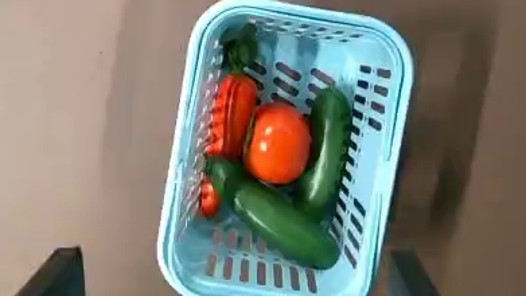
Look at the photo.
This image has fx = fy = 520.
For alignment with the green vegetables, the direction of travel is right.
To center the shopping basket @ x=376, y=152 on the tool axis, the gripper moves 10.9 cm right and 6.0 cm down.
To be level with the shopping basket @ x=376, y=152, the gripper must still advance 33.1 cm.
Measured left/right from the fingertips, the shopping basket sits 10.9 cm right.
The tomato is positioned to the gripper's right.
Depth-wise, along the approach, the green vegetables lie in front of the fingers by 36.3 cm.
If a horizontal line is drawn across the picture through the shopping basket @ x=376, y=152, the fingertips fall below it.
